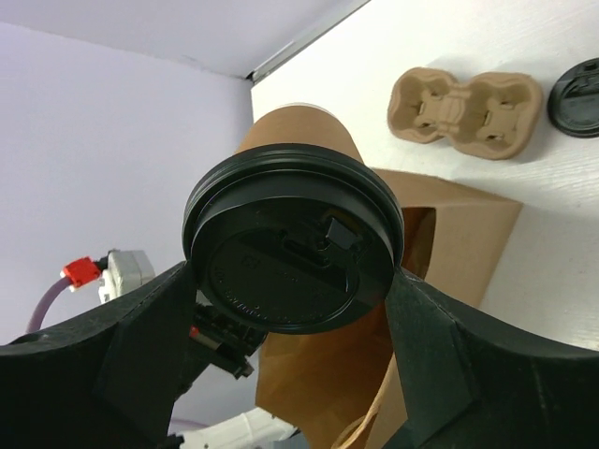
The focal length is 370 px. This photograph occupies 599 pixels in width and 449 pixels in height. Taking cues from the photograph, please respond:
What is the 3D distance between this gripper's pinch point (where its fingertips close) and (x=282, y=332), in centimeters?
3.1

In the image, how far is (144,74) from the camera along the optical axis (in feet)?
2.791

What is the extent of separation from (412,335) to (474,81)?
0.469 meters

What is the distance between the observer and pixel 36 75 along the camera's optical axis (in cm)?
71.6

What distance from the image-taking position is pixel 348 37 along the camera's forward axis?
2.365 feet

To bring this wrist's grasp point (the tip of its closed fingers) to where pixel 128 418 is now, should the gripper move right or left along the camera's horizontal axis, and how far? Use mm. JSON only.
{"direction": "left", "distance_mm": 36}

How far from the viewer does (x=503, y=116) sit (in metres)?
0.488

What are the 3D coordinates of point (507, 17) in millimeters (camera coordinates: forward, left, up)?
(496, -286, 281)

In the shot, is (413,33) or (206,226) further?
(413,33)

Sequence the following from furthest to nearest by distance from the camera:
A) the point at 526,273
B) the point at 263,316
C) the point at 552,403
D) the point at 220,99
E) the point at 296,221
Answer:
the point at 220,99 → the point at 526,273 → the point at 263,316 → the point at 296,221 → the point at 552,403

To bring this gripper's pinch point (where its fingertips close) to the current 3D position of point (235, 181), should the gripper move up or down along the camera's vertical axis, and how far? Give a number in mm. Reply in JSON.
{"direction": "up", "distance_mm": 33}

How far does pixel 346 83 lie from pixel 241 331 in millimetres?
564

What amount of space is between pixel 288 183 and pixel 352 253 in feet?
0.110

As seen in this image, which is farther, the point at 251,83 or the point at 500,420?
the point at 251,83

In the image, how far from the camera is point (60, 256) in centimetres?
71.4

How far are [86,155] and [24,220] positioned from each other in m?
0.171

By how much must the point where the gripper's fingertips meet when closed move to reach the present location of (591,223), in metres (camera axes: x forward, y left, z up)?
(0.279, -0.348, 0.019)

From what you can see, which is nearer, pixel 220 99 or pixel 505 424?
pixel 505 424

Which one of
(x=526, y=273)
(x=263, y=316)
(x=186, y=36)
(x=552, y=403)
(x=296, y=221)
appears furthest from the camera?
(x=186, y=36)

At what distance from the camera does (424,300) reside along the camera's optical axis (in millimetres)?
101

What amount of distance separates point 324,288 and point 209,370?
85.4cm

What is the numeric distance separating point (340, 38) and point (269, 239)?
723 millimetres

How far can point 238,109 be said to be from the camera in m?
1.006

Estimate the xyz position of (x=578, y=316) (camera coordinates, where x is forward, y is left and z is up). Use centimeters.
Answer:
(43.9, -33.9, -11.3)

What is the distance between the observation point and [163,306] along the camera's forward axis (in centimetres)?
10.5

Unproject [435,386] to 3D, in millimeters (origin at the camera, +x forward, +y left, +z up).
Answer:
(92, -35, -41)

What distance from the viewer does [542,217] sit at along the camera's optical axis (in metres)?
0.468
